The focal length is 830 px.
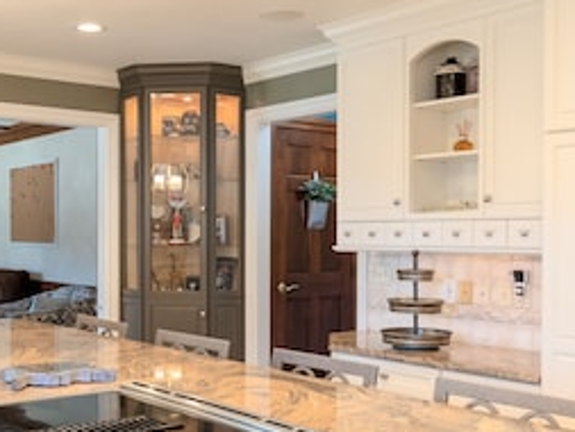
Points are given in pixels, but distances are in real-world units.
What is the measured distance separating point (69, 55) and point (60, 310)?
83.8 inches

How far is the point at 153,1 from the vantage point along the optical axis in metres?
4.09

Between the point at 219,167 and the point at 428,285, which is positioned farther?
the point at 219,167

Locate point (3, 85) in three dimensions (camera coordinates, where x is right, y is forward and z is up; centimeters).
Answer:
(-179, 520, 82)

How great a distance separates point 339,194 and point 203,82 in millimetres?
1462

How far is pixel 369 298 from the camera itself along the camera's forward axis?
15.5 feet

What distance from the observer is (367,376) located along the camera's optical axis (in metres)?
2.36

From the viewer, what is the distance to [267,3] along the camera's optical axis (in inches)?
164

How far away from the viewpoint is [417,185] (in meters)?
4.27

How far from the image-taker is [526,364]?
3599mm

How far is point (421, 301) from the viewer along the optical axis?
4.21 m

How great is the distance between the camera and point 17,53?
510cm

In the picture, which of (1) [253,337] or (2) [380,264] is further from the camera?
(1) [253,337]

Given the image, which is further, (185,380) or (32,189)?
(32,189)

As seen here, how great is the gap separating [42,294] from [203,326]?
2.39 meters

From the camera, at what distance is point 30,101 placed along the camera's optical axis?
5318 mm

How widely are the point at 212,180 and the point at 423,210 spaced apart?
175 centimetres

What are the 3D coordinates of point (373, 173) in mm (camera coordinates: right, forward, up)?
(429, 4350, 201)

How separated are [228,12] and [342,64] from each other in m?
0.68

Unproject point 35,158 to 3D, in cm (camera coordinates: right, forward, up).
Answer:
(-252, 817, 57)

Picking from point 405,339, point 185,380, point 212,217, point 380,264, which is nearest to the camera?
point 185,380

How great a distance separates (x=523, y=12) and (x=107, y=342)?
7.48 ft

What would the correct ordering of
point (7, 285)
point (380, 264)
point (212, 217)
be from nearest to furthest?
1. point (380, 264)
2. point (212, 217)
3. point (7, 285)
